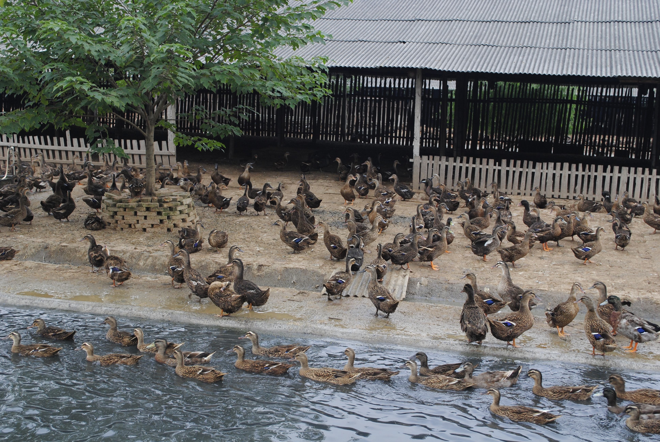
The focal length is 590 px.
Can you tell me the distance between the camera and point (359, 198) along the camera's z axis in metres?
17.5

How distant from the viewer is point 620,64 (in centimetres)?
1670

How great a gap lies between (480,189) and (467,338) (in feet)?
35.5

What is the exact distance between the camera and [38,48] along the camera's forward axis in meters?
11.9

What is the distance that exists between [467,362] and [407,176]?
13.7 m

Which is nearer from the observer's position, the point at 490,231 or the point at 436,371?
the point at 436,371

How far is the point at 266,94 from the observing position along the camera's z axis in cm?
1357

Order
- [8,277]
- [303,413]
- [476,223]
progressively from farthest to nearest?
1. [476,223]
2. [8,277]
3. [303,413]

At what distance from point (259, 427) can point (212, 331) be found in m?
2.59

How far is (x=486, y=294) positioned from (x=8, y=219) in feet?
33.4

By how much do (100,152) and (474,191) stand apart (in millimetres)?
10065

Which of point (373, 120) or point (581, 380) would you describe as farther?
point (373, 120)

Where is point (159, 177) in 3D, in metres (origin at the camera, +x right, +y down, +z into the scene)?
(-4.97, -1.27, 17.11)

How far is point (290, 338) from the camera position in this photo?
28.9ft

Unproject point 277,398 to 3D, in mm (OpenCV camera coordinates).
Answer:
(-652, 2214, 7328)

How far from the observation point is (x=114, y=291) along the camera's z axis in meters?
10.3

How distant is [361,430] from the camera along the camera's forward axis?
6.70m

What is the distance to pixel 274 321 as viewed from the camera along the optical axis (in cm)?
916

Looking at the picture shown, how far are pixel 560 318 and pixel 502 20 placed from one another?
15390 mm

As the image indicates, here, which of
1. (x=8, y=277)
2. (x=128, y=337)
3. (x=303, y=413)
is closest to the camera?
(x=303, y=413)

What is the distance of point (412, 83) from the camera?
79.9 ft

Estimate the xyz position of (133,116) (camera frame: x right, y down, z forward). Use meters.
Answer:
(-7.87, -4.17, 23.48)

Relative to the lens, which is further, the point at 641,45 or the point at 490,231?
the point at 641,45
